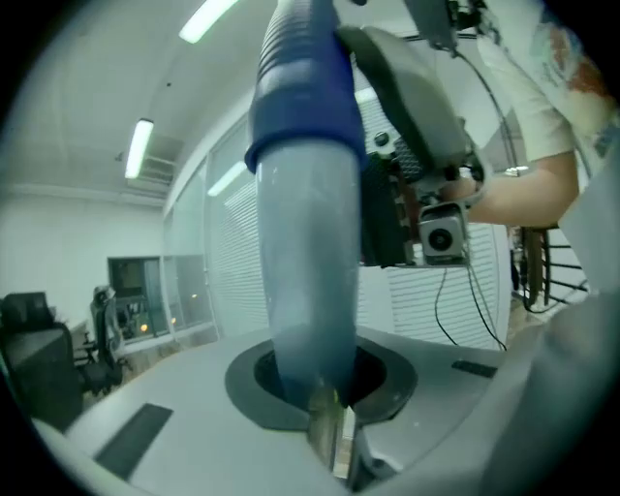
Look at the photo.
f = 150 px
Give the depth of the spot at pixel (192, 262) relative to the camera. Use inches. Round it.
53 inches
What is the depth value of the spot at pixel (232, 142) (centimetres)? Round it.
105 centimetres
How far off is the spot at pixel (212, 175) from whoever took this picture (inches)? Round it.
47 inches
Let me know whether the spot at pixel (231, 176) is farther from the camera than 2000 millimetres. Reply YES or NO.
NO
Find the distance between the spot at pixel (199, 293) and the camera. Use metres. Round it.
1.28 metres
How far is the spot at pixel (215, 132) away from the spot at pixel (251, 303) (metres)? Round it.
1.87 metres
